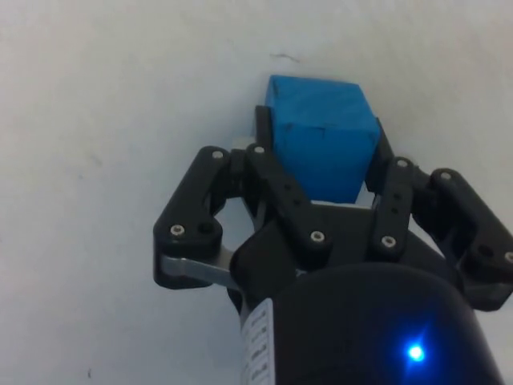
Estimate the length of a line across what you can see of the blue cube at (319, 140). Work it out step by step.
Actual size ≈ 4.6 cm
Edges: (272, 135), (376, 146)
Size in the image = √((376 - 272)² + (146 - 135)²) = 105 px
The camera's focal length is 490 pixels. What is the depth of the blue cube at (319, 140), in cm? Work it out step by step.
Depth = focal length · actual size / size in the image = 490 · 4.6 / 105 = 21.5 cm
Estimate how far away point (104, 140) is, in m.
0.29
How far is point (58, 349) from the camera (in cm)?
41.8
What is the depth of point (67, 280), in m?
0.37
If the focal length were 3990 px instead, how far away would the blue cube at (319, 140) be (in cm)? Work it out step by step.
Depth = focal length · actual size / size in the image = 3990 · 4.6 / 105 = 174.8 cm
